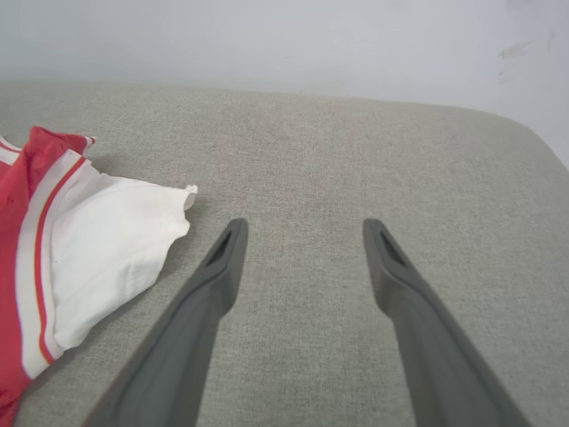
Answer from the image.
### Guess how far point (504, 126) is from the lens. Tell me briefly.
Estimated at 35.2 centimetres.

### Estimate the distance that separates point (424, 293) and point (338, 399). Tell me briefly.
It comes to 11.8 centimetres.

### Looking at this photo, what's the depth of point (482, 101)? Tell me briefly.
Point (482, 101) sits about 51.6 centimetres away.

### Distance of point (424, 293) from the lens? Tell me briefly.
Depth: 7.6 centimetres.

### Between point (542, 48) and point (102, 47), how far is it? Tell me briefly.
About 74.7 centimetres apart.

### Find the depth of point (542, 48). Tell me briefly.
It's 43.8 centimetres away.

